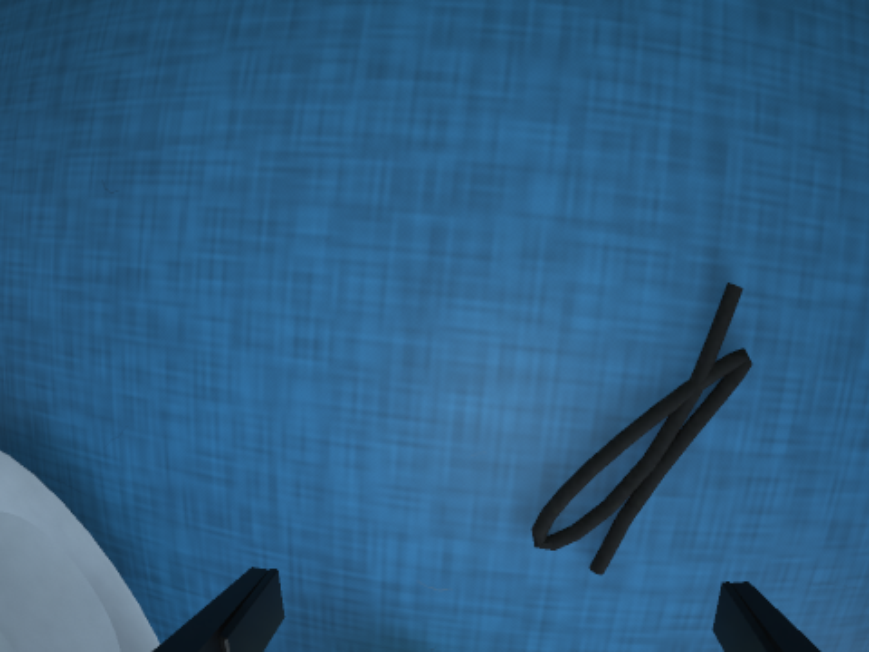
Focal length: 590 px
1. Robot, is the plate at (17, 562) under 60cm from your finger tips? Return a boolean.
True
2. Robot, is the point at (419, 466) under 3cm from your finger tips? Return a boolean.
False
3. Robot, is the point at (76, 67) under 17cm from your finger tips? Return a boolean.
False
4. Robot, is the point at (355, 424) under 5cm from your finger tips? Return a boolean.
False
